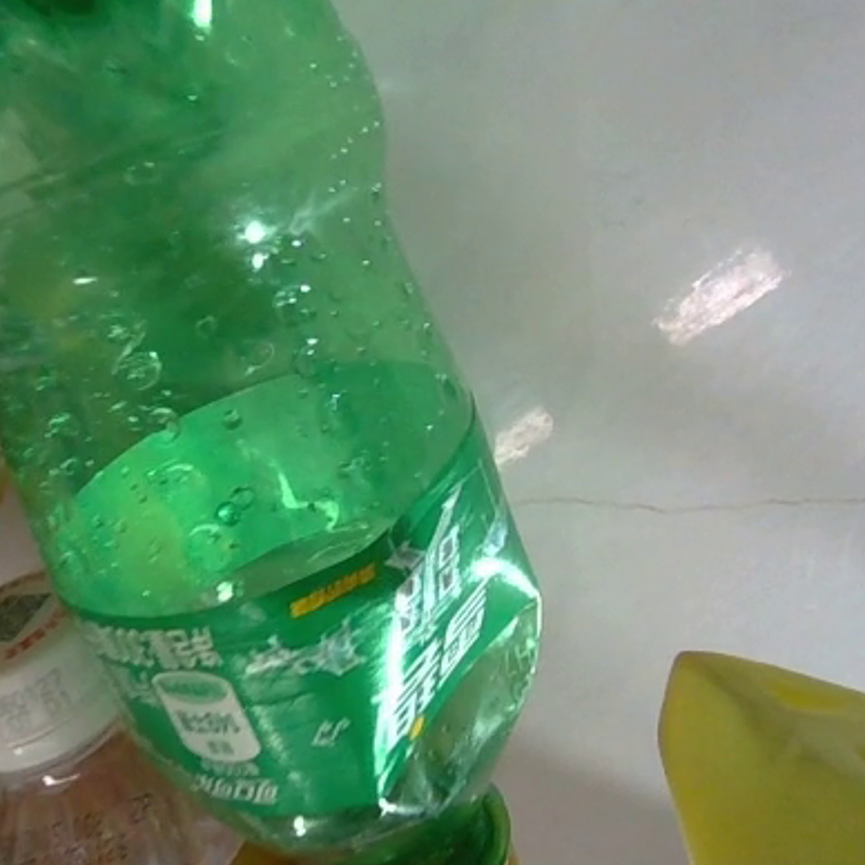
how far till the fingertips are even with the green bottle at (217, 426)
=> 0.7 inches
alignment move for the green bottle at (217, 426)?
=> 0.4 inches to the left / 0.9 inches up
